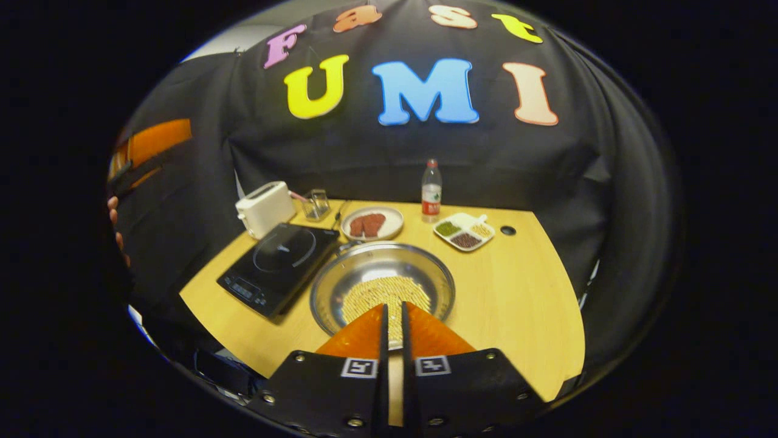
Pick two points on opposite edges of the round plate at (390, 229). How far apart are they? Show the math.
Physical span ≈ 21.2 cm
Edge pixels: (340, 227), (403, 220)
Span in pixels = √((403 − 340)² + (227 − 220)²) = 63 px
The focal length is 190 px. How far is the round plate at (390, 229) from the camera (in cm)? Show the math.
Depth = focal length × physical span ÷ span in pixels = 190 × 21.2 ÷ 63 = 63.9 cm
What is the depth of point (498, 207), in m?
0.669
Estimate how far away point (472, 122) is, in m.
0.528
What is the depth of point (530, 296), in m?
0.324
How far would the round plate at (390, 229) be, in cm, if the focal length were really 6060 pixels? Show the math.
Depth = focal length × physical span ÷ span in pixels = 6060 × 21.2 ÷ 63 = 2039.2 cm
